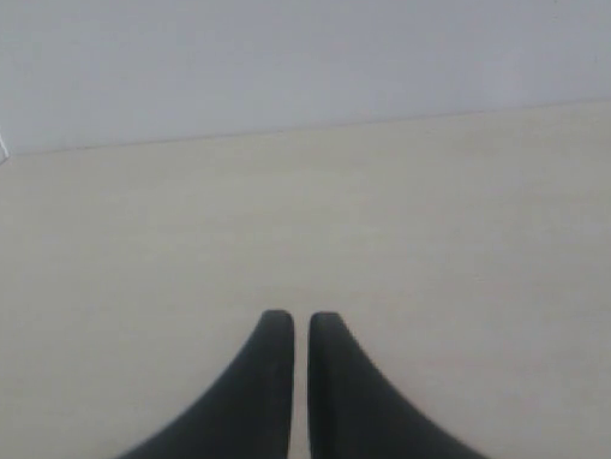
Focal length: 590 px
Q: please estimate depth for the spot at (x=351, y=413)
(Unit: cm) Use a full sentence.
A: Along the camera's viewing axis, the spot at (x=351, y=413) is 7.8 cm out.
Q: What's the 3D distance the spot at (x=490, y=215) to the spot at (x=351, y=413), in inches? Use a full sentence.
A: In the real scene, the spot at (x=490, y=215) and the spot at (x=351, y=413) are separated by 16.9 in, point to point.
